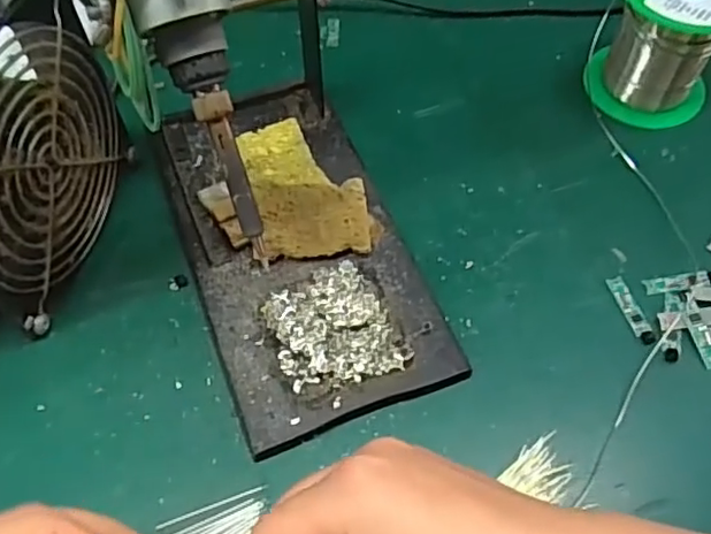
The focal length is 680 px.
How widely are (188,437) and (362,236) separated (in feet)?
0.392

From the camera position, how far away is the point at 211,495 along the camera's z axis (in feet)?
0.911

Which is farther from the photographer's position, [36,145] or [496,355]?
[496,355]

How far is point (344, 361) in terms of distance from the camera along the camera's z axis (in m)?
0.299

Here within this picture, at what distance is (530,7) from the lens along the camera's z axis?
1.401 feet

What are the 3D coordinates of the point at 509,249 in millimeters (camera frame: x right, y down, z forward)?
(77, -9, 340)

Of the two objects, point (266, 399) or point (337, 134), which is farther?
point (337, 134)

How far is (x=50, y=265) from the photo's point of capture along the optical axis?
1.003 ft

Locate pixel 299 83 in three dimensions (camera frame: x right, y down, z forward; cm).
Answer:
(-3.1, -10.3, 38.1)

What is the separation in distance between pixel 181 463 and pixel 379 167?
17.9 centimetres

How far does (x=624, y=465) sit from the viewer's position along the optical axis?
28.3cm

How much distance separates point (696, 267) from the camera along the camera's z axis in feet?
1.084

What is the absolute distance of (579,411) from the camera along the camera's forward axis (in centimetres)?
29.3

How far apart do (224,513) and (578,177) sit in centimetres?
24.2

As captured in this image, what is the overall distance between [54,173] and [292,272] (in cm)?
11.3

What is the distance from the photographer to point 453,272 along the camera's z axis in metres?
0.333

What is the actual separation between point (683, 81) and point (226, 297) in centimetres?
27.3

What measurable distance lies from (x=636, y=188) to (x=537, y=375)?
0.123m

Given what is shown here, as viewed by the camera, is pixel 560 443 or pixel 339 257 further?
pixel 339 257

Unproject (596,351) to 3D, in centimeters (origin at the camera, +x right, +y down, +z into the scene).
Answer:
(11.0, 3.9, 30.9)

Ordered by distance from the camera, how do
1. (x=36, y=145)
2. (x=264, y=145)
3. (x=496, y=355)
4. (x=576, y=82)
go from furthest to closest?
(x=576, y=82), (x=264, y=145), (x=496, y=355), (x=36, y=145)

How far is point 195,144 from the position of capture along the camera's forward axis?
35.8 cm

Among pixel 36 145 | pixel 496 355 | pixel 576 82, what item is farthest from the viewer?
pixel 576 82
